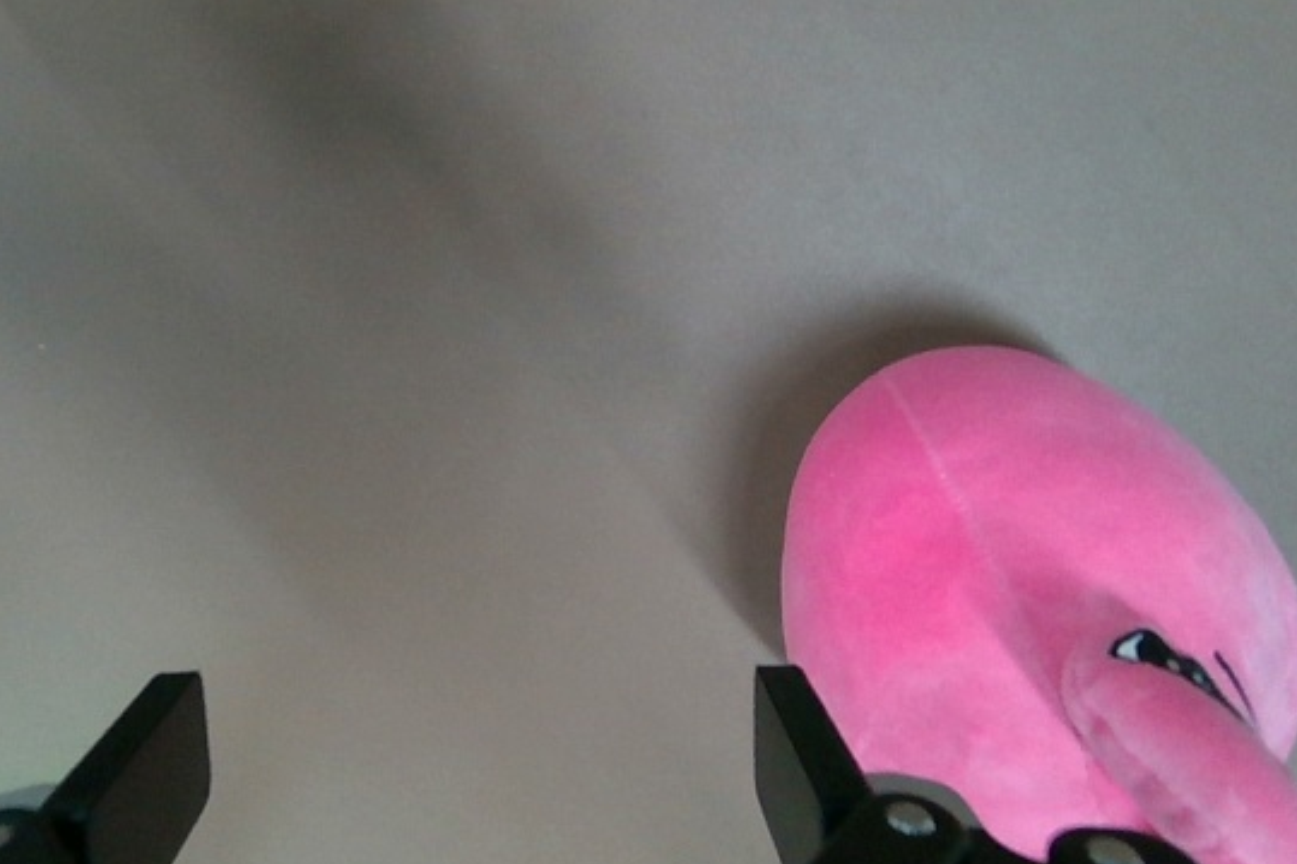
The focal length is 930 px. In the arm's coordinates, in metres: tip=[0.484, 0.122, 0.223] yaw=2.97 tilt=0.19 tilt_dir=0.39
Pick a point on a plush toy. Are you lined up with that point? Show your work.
Plush toy: at (1043, 617)
Where the gripper would land: (600, 373)
Gap right in the image ≈ 0.128 m
Gap up in the image ≈ -0.030 m
Image right, in the arm's axes = (cos(yaw), sin(yaw)) = (cos(2.97), sin(2.97)) = (-0.985, 0.171)
Image up, in the arm's axes = (-sin(yaw), cos(yaw)) = (-0.171, -0.985)
Move = gap right * image right + gap up * image up = 0.128 * (-0.985, 0.171) + (-0.030) * (-0.171, -0.985) = (-0.121, 0.051) m
Target = tip + move = (0.484, 0.122) + (-0.121, 0.051) = (0.363, 0.173) m
Length of the move = sqrt((-0.121)^2 + 0.051^2) = 0.131 m
Lined up (within 0.02 m)? 0.131 >= 0.02, so no
